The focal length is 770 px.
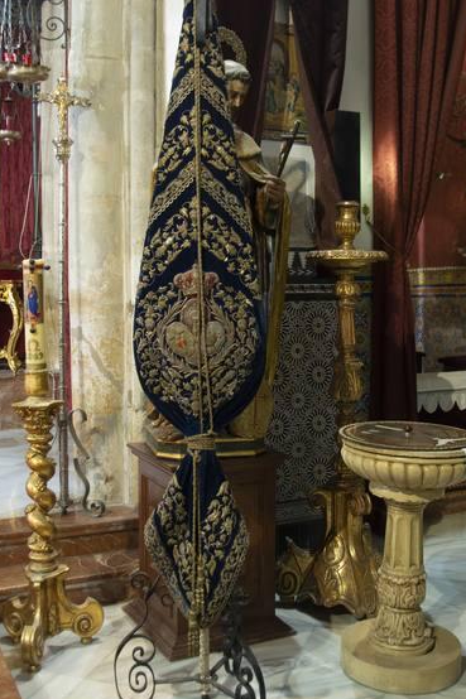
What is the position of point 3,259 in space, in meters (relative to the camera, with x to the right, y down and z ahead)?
(-2.10, -0.82, 6.91)

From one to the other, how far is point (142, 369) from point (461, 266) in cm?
527

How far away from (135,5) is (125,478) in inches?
95.3

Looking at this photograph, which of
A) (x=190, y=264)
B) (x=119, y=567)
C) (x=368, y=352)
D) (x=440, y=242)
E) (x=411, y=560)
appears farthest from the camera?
(x=440, y=242)

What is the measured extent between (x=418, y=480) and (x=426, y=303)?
482 centimetres

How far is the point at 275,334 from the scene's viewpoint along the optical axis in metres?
3.14

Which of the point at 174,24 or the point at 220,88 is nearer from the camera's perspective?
the point at 220,88

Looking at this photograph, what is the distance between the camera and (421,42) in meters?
4.61

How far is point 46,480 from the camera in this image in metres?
2.96

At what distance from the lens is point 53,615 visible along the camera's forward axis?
118 inches

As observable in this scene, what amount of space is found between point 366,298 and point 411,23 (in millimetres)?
1676

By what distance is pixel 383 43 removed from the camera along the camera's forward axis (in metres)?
4.48

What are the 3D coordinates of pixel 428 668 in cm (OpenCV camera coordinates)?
(68, 111, 279)

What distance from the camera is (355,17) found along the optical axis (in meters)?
4.56

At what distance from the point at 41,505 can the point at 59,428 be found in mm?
820

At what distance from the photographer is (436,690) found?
282 cm

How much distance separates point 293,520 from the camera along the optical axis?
3976mm

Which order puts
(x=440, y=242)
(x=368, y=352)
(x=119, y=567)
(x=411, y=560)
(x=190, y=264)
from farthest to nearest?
(x=440, y=242), (x=368, y=352), (x=119, y=567), (x=411, y=560), (x=190, y=264)

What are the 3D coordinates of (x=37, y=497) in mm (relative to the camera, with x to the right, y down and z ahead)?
(-741, 558, 2932)

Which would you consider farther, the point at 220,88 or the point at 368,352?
the point at 368,352

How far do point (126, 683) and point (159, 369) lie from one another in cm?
119

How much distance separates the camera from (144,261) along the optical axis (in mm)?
2513

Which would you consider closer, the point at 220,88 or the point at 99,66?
the point at 220,88
